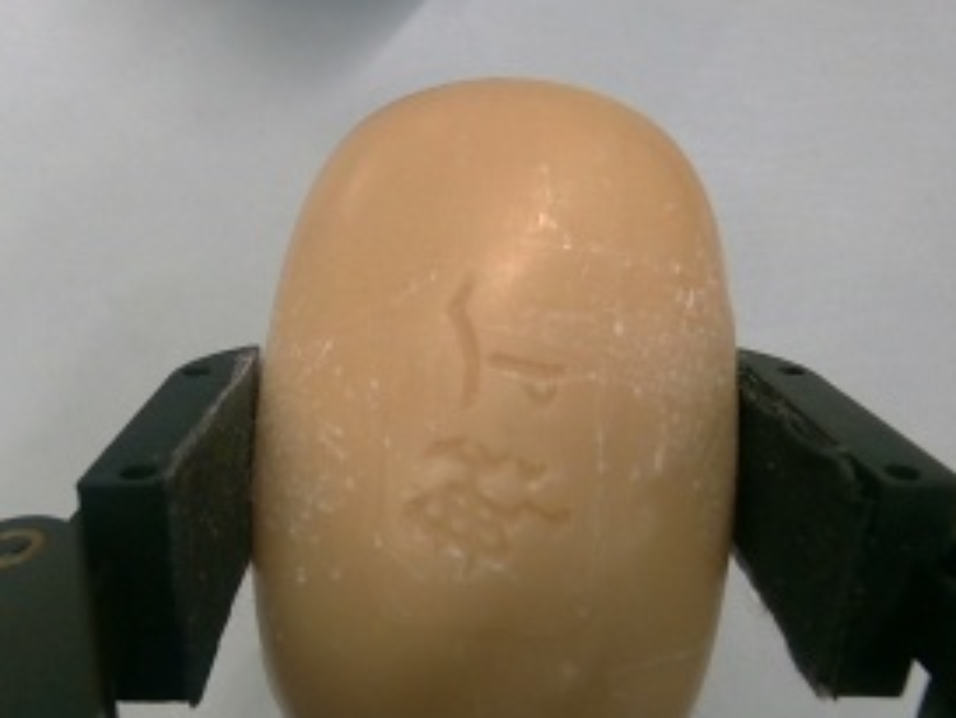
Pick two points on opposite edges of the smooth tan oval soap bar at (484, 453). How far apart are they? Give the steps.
Actual span: about 5.7 cm
Opposite edges: (257, 447), (733, 461)
Apparent span = sqrt((733 - 257)^2 + (461 - 447)^2) = 476 px
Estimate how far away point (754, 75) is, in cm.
18.3
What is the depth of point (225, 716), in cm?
16.5
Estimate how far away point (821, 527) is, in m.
0.080
